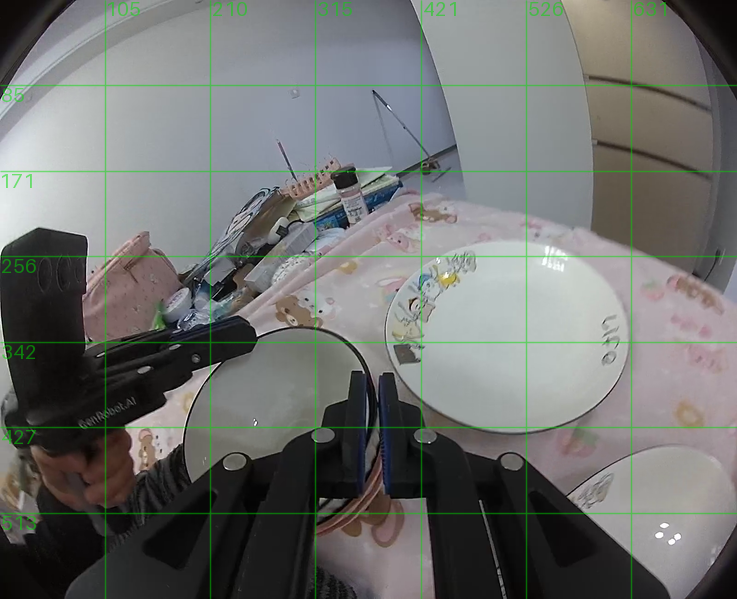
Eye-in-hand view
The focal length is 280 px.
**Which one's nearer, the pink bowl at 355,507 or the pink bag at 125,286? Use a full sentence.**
Between the pink bowl at 355,507 and the pink bag at 125,286, the one closer to the camera is the pink bowl.

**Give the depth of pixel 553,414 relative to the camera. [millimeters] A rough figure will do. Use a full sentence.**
Pixel 553,414 is at a depth of 150 mm.

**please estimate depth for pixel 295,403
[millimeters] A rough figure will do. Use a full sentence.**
The distance between the lens and pixel 295,403 is 161 mm.

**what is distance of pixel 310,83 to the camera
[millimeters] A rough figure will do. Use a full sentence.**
As far as I can tell, pixel 310,83 is 1923 mm from the camera.

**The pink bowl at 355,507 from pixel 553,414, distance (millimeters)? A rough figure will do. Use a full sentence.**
The distance from the pink bowl at 355,507 to pixel 553,414 is 140 mm.

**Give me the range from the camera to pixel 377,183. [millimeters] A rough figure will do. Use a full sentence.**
The estimated depth of pixel 377,183 from the camera is 487 mm.

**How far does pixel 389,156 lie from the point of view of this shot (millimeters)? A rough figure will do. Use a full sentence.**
From the lens, pixel 389,156 is about 2778 mm away.

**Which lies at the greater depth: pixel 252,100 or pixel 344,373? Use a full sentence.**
Seen from the camera, of pixel 252,100 and pixel 344,373 the further one is pixel 252,100.

